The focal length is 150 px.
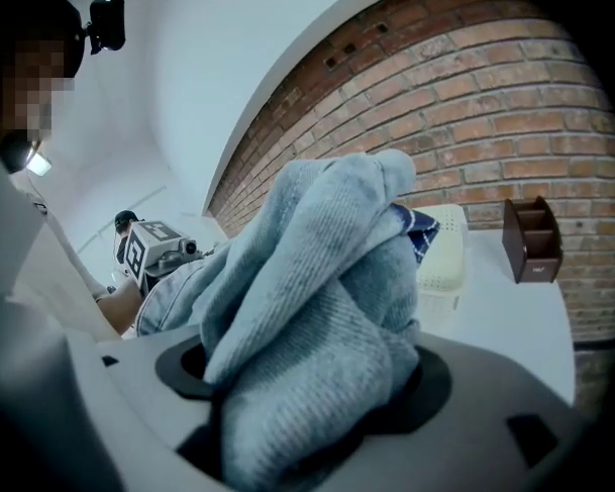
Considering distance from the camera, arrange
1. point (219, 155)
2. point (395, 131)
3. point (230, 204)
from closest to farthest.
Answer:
point (395, 131) < point (219, 155) < point (230, 204)

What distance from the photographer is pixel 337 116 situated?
41.8cm

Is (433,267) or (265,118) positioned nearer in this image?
(433,267)

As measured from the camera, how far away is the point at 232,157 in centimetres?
88.6

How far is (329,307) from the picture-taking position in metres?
0.062

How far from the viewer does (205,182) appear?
107.0cm

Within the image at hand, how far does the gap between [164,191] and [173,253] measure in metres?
2.519

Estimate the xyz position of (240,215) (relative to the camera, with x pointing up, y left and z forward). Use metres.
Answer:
(0.292, 0.633, 1.366)

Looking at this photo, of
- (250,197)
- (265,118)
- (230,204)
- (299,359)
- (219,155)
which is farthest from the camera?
(230,204)

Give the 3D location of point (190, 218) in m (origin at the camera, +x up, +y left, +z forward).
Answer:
(0.407, 1.698, 1.865)

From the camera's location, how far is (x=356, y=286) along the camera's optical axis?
7.2 cm

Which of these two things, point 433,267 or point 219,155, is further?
point 219,155

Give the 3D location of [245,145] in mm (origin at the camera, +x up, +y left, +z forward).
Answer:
(578, 348, 750)

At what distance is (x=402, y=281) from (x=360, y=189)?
0.166ft

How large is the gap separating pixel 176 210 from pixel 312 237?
257.6cm

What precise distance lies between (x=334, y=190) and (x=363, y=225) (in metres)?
0.020

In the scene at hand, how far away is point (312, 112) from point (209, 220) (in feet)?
7.139

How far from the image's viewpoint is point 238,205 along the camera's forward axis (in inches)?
49.72

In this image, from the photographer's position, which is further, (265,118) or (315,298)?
(265,118)

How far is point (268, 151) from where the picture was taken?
687 millimetres

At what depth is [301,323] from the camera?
61mm

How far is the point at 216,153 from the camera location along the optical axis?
0.713 m

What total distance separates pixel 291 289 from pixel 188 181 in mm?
2036
